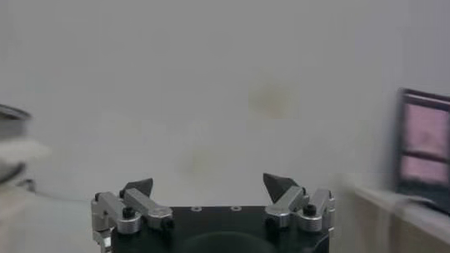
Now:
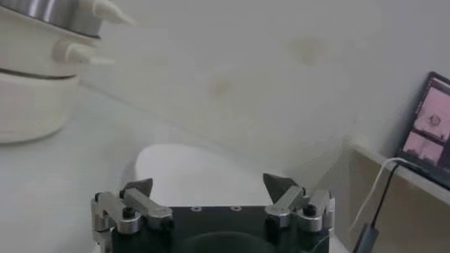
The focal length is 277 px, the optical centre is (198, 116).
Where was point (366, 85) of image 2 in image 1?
[339, 119]
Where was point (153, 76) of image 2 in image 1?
[115, 167]
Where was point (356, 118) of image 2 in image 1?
[340, 156]
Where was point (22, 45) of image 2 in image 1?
out of view
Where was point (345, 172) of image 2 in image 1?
[348, 216]
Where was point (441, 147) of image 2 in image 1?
[441, 164]
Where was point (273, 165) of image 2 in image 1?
hidden
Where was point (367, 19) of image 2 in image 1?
[318, 56]
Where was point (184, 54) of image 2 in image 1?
[142, 138]
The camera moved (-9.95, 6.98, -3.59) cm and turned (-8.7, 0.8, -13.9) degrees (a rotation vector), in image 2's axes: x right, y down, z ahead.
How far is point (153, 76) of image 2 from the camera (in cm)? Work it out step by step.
Match in image 1: (115, 167)
Lens distortion: small
Without the rotation = (115, 167) rotated by (8.7, -0.8, 13.9) degrees = (107, 103)
Parallax in x = 107 − 153 = -46 px
Pixels from centre = 107 − 198 = -91 px
Depth = (focal length × move right − pixels from centre × move ahead) / parallax = (277 × (-9.95) − (-91) × (-3.59)) / (-46) = (-2756.15 − 326.69) / (-46) = -3082.84 / (-46) = 67.0 cm
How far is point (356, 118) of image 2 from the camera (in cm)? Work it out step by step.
Match in image 1: (340, 156)
Lens distortion: small
Without the rotation = (340, 156) rotated by (8.7, -0.8, 13.9) degrees = (324, 145)
Parallax in x = 324 − 356 = -32 px
Pixels from centre = 324 − 198 = 126 px
Depth = (focal length × move right − pixels from centre × move ahead) / parallax = (277 × (-9.95) − 126 × (-3.59)) / (-32) = (-2756.15 − (-452.34)) / (-32) = -2303.81 / (-32) = 72.0 cm
